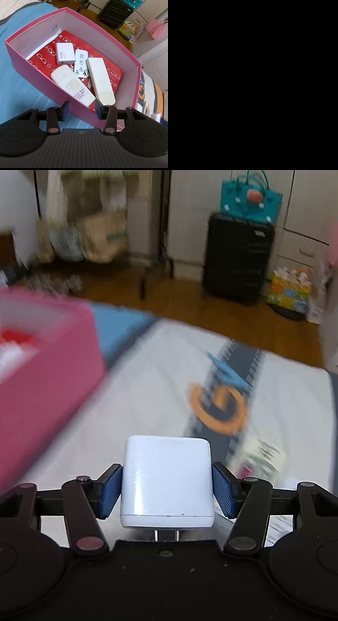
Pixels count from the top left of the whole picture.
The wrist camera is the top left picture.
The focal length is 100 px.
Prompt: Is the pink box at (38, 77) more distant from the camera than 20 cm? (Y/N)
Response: N

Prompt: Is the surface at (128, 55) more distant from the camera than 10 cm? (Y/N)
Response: Y

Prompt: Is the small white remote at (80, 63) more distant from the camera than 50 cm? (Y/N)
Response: N

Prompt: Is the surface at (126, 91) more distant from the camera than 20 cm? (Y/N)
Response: Y

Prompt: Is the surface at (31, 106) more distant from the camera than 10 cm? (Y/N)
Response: Y

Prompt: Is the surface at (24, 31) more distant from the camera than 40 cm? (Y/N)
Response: N

